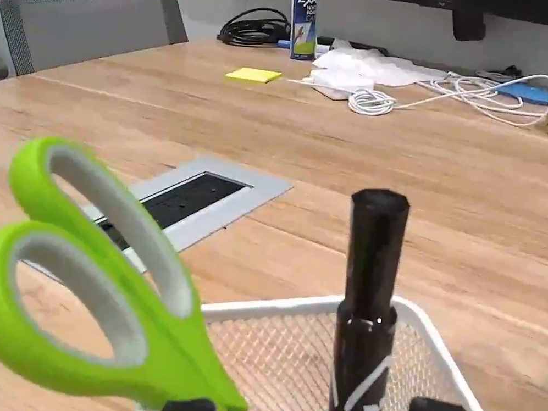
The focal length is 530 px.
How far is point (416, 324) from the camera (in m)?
0.185
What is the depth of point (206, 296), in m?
0.370
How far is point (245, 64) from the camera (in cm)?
102.0
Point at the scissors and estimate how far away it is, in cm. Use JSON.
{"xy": [166, 360], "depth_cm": 14.0}
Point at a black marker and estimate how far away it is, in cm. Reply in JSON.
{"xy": [366, 326], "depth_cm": 15.0}
